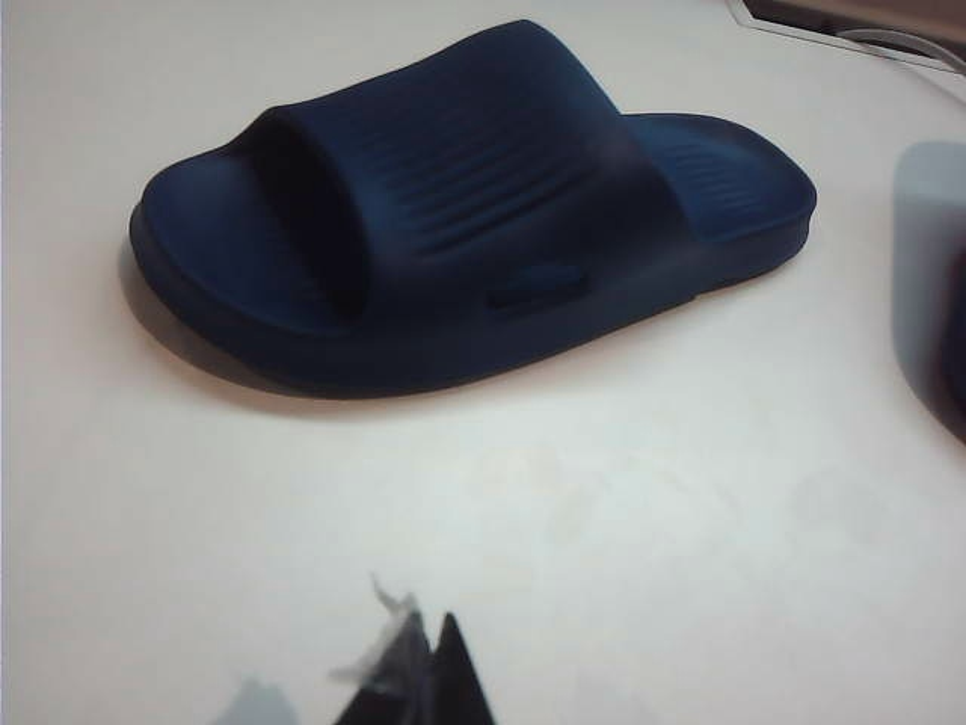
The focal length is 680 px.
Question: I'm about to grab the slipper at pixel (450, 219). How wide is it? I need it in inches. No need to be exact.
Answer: 4

